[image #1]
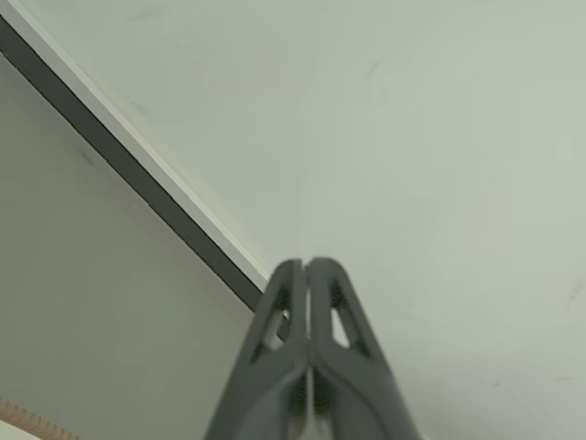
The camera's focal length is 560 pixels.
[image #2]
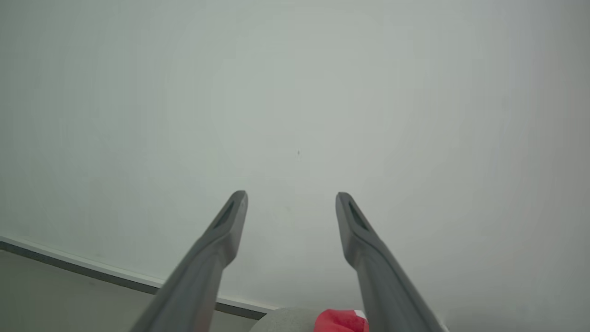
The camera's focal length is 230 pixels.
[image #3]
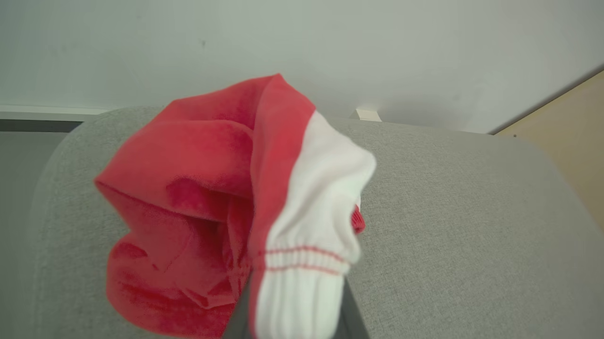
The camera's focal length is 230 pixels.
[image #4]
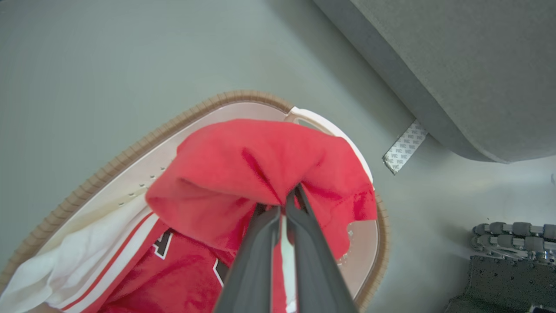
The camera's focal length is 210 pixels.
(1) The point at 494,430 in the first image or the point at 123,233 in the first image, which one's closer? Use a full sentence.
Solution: From the camera's viewpoint, the closer of the point at 123,233 in the first image and the point at 494,430 in the first image is the point at 123,233 in the first image.
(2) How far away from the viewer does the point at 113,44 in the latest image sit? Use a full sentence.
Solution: The point at 113,44 in the latest image appears at a camera distance of 32.0 cm.
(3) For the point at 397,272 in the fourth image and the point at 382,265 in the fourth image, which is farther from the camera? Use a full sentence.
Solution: Between the point at 397,272 in the fourth image and the point at 382,265 in the fourth image, the object deeper in the scene is the point at 397,272 in the fourth image.
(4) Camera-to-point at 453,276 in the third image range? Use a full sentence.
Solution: The point at 453,276 in the third image lies at roughly 20.9 cm from the camera.
